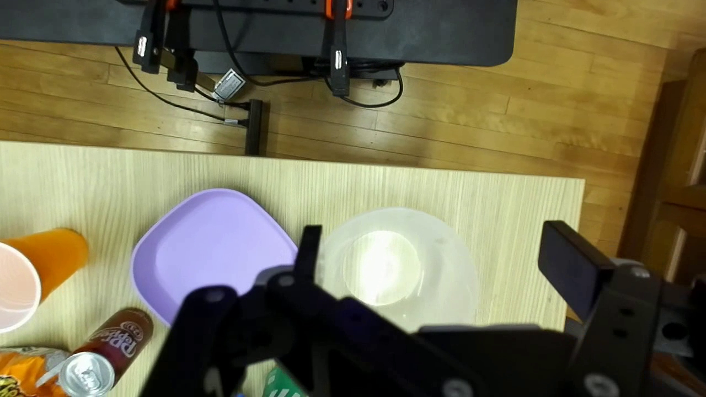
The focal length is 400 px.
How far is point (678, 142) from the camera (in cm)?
125.3
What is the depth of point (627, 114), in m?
1.317
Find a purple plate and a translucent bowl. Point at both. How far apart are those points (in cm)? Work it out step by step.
Purple plate: at (217, 240), depth ~ 51.2 cm
Translucent bowl: at (395, 262), depth ~ 54.1 cm
Offset in the image plane ~ 23.1 cm
Depth offset = 54.1 - 51.2 = 2.9 cm
Distance = sqrt(offset in the image plane**2 + depth offset**2) = sqrt(23.1**2 + 2.9**2) = 23.3 cm
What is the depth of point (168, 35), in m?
0.440
